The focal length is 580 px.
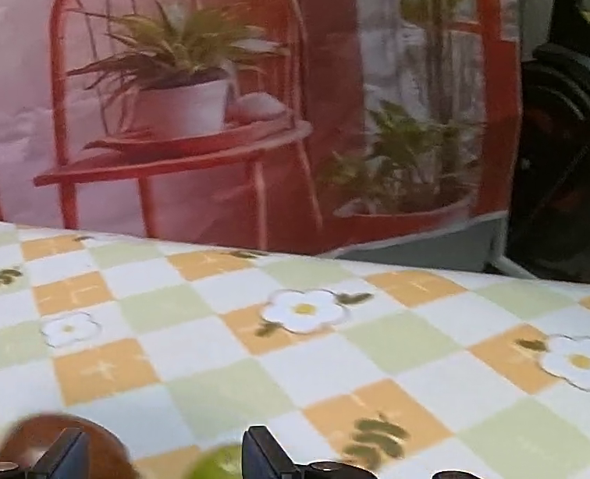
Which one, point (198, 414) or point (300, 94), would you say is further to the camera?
point (300, 94)

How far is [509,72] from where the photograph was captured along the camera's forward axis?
111.9 centimetres

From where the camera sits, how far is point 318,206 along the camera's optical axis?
1.04m

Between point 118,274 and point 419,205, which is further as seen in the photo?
point 419,205

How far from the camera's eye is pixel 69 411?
0.926 ft

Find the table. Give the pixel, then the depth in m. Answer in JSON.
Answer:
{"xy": [427, 383], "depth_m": 0.301}

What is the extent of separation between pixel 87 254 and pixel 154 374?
0.19 m

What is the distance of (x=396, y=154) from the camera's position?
42.46 inches

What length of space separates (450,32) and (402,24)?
114mm

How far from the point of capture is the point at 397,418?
276mm

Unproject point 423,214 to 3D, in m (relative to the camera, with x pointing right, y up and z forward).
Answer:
(0.260, 0.054, 1.154)

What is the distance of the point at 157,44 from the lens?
2.700ft

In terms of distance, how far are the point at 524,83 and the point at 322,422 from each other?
1.15 metres

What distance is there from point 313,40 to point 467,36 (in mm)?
336

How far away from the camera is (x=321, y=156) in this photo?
1013mm

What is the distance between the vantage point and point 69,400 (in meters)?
0.29

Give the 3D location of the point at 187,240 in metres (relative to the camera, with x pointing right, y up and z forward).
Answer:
(-0.177, -0.001, 0.954)

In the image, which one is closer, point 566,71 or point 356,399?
point 356,399
